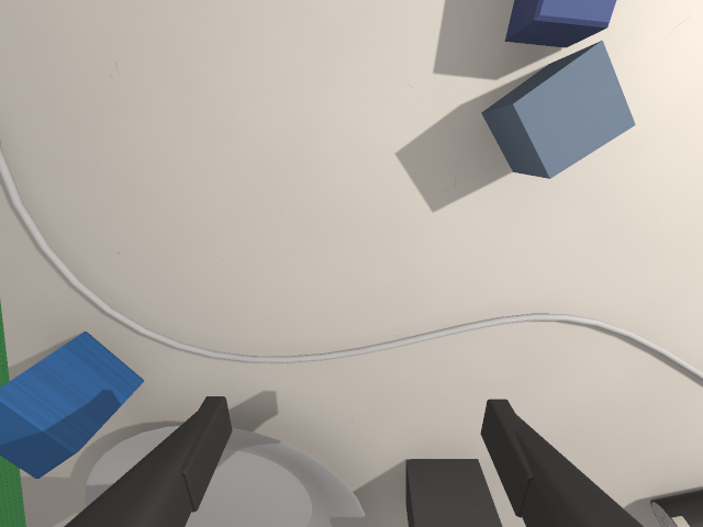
Quick check: fingertips to the block seen at (560, 113), along the approach axis, how far?
a: 8.3 centimetres
b: 4.7 centimetres
Answer: b
How far does the hand have to reach forward to get level with the block seen at (62, 404)?
a: 2.4 centimetres
b: 4.5 centimetres
Answer: b
Are the jaws nearer the cube seen at (448, 494) or the plate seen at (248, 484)?
a: the plate
b: the cube
Answer: b
To point directly at the block seen at (560, 113), which way does the arm need to shift in the wrist camera view, upward or downward?
a: down
b: up
Answer: b
Please say distance from gripper finger tip until the surface at (594, 190).
a: 8.6 centimetres
b: 16.9 centimetres
Answer: b
What is the distance that the fingertips are from the surface at (38, 23)?
a: 74.3 centimetres
b: 50.5 centimetres
c: 34.3 centimetres
d: 23.3 centimetres
Answer: d
